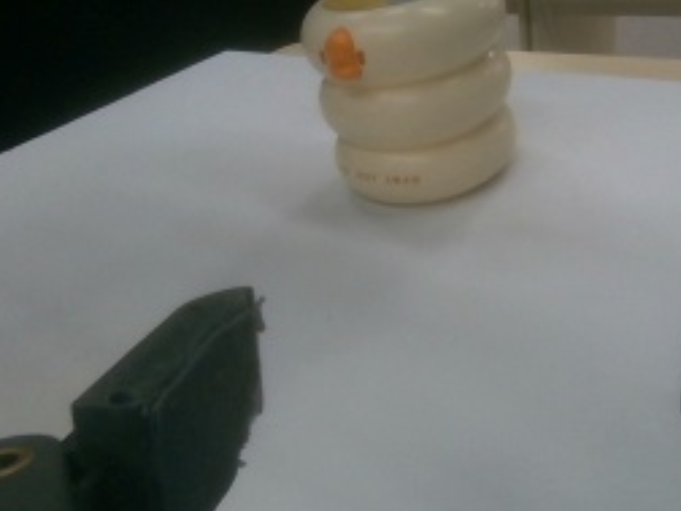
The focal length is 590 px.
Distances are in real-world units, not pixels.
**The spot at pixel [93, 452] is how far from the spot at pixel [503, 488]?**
0.138 m

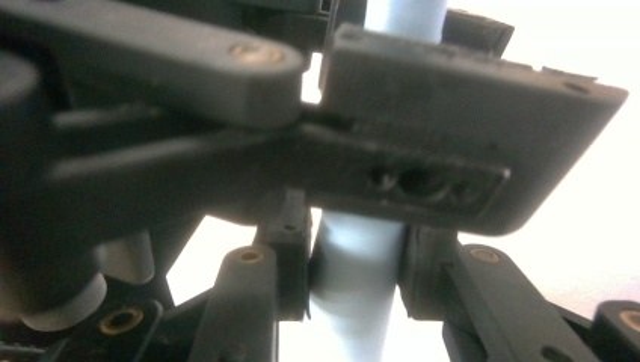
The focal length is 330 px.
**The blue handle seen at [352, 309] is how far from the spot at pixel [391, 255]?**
0.018 m

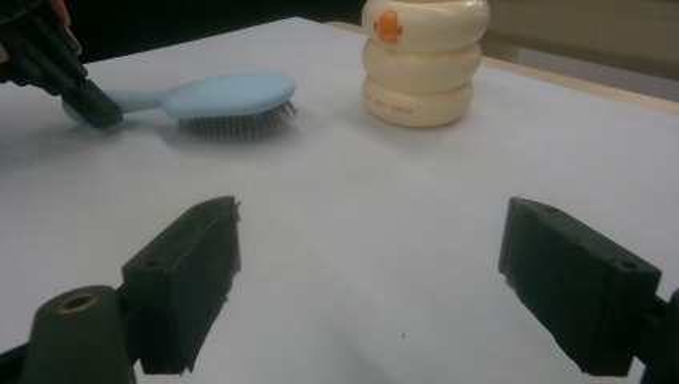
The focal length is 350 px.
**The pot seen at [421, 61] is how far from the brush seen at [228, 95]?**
0.158 m

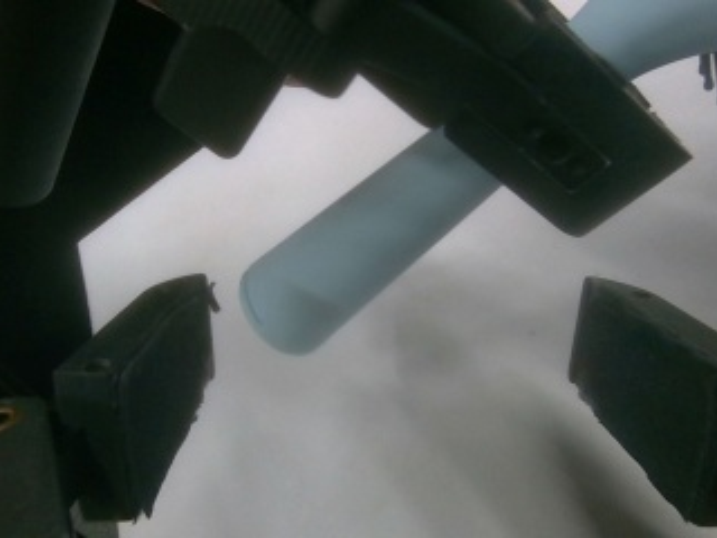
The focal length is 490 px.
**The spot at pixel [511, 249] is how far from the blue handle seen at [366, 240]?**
0.091 m

